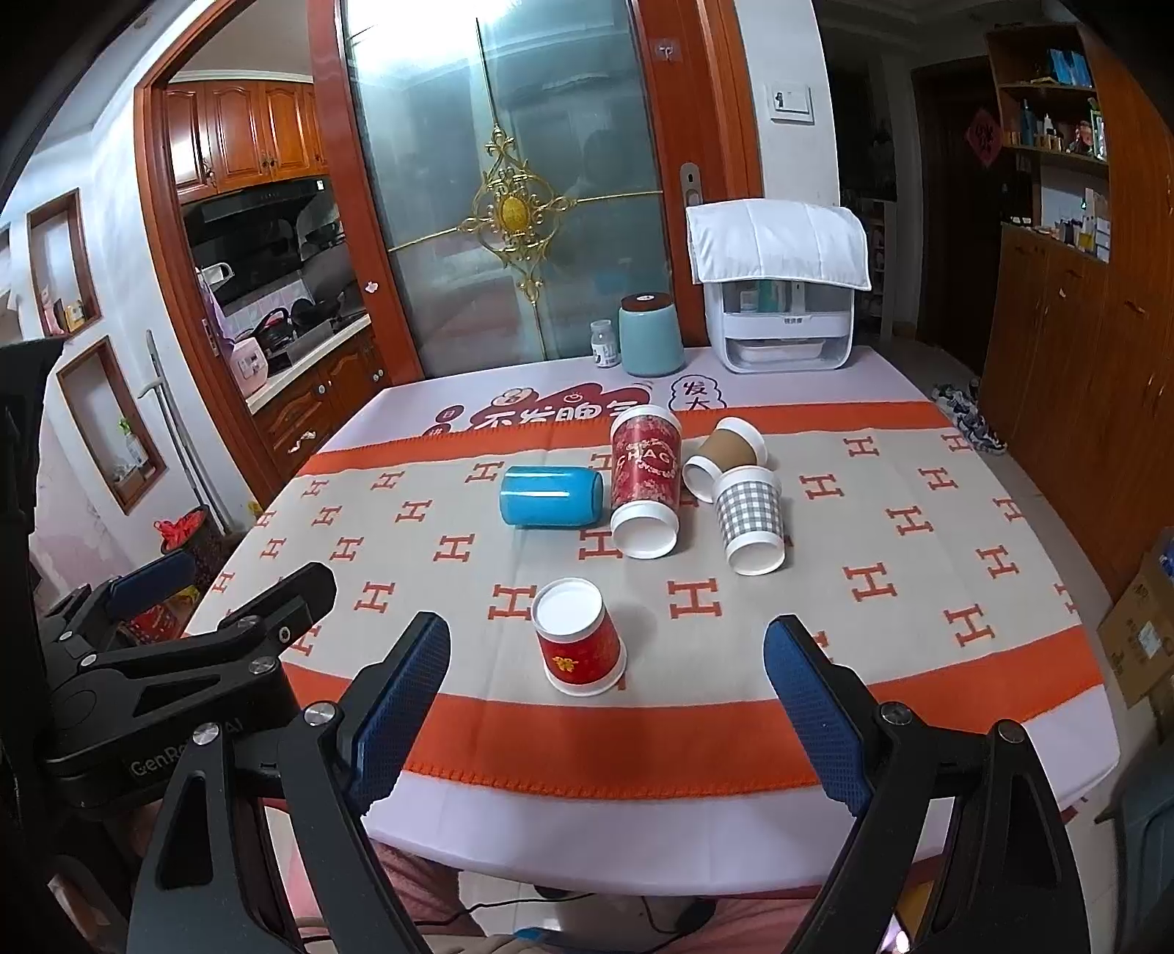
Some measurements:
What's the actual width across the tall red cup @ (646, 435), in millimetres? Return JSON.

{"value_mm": 69}

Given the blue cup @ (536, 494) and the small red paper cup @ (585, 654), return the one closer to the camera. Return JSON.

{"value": "small red paper cup"}

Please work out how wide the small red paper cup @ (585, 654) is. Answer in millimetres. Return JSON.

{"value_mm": 57}

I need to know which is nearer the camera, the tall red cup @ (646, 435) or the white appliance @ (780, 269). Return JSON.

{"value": "tall red cup"}

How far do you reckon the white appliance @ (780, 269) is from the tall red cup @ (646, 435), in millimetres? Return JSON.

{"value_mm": 385}

